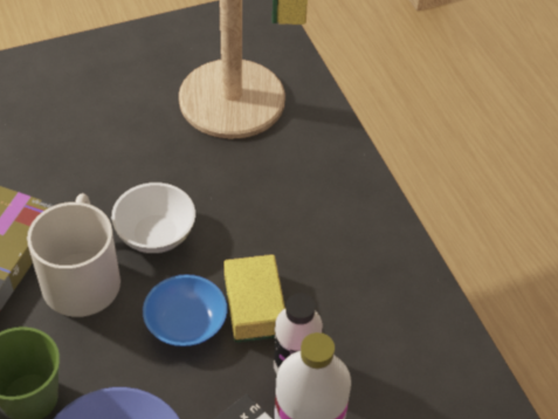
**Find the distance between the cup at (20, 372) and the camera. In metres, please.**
About 1.08 m

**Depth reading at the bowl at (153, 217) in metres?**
About 1.22 m

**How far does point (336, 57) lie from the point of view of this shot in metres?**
About 2.37 m

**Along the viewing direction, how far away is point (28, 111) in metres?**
About 1.33 m

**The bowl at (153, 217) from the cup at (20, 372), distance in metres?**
About 0.25 m

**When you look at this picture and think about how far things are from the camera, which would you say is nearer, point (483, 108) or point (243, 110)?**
Point (243, 110)

